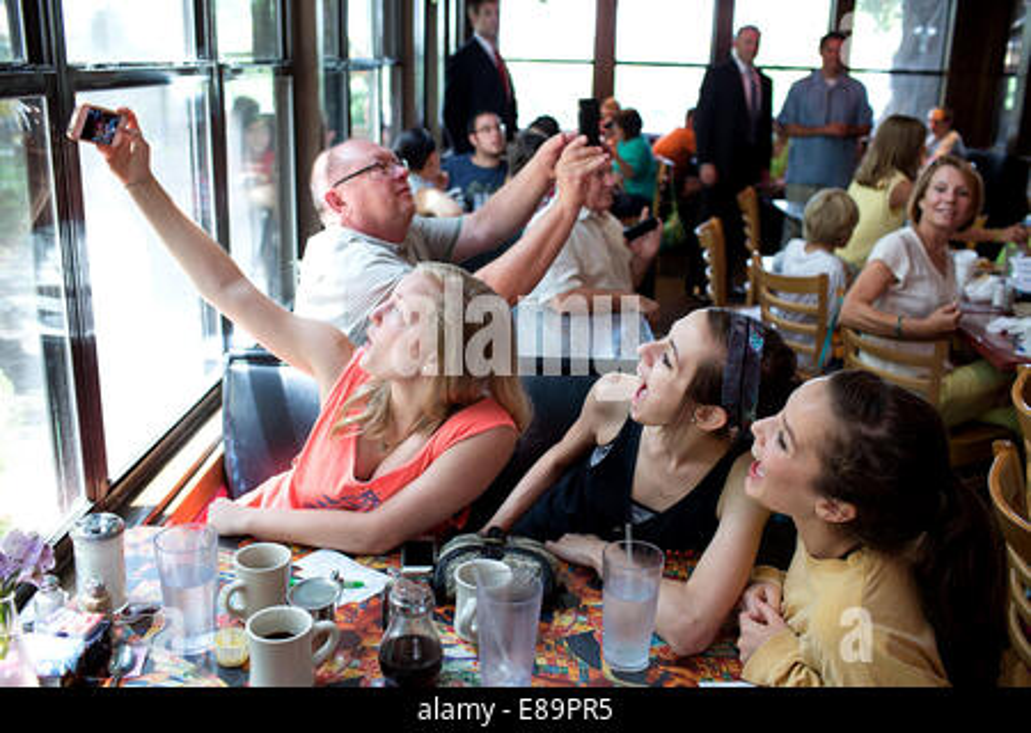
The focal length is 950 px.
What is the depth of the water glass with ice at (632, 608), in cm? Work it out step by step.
Edge pixels: (633, 540), (631, 675)
True size ~ 17.8 cm
Size in the image = sqrt((633 - 631)**2 + (675 - 540)**2) = 135 px
Depth = focal length * true size / size in the image = 950 * 17.8 / 135 = 125.3 cm
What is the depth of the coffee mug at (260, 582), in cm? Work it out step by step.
Edge pixels: (244, 546), (244, 621)
True size ~ 10.3 cm
Size in the image = 621 - 546 = 75 px
Depth = focal length * true size / size in the image = 950 * 10.3 / 75 = 130.5 cm
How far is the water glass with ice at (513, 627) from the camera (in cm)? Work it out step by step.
Edge pixels: (511, 566), (504, 686)
True size ~ 15.0 cm
Size in the image = sqrt((511 - 504)**2 + (686 - 566)**2) = 120 px
Depth = focal length * true size / size in the image = 950 * 15.0 / 120 = 118.8 cm
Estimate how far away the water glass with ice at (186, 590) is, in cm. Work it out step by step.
Edge pixels: (186, 524), (186, 654)
True size ~ 17.5 cm
Size in the image = 654 - 524 = 130 px
Depth = focal length * true size / size in the image = 950 * 17.5 / 130 = 127.9 cm
